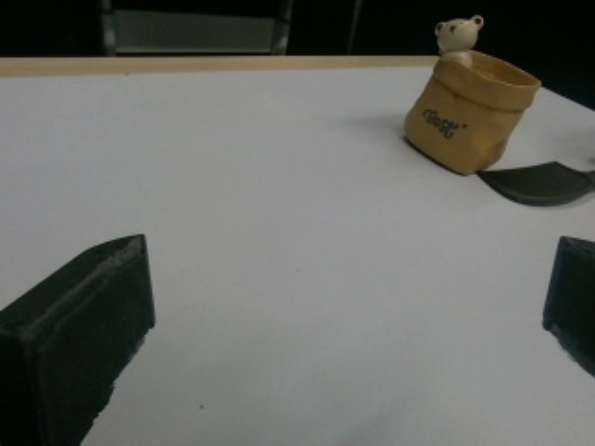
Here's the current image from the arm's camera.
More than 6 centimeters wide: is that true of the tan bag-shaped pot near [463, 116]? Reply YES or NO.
YES

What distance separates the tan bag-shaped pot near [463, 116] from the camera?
30.0 centimeters

